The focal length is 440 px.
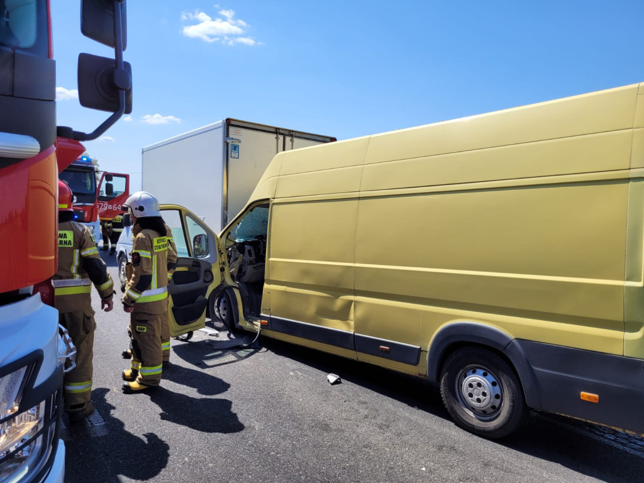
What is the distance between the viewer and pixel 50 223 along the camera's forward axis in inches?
71.5

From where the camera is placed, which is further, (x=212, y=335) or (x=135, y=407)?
(x=212, y=335)

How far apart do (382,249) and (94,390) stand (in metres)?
3.09

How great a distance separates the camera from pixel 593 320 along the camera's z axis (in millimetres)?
2932

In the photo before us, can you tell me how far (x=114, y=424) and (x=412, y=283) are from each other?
275cm

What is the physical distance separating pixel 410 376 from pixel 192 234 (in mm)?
3438

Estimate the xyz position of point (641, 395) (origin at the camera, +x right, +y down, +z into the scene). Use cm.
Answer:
(200, 97, 273)

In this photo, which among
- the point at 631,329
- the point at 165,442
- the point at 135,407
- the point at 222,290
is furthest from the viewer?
the point at 222,290

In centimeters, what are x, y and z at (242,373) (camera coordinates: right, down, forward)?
(-88, 146, 480)

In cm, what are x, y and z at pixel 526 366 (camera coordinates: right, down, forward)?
(150, 92, 321)

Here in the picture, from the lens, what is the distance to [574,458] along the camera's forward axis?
3275 millimetres

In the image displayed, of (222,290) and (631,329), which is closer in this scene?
(631,329)

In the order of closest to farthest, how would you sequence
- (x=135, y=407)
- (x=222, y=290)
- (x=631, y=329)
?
(x=631, y=329) < (x=135, y=407) < (x=222, y=290)

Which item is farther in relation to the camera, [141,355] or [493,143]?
[141,355]

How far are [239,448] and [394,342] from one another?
1.62m

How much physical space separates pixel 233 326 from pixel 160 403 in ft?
7.64

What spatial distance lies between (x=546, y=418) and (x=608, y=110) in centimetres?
272

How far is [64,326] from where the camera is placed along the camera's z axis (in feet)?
12.0

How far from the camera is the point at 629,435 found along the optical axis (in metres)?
3.72

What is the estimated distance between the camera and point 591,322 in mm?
2943

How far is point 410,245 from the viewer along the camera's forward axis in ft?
12.8

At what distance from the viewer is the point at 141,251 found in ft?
13.8

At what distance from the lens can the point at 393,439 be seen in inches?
135
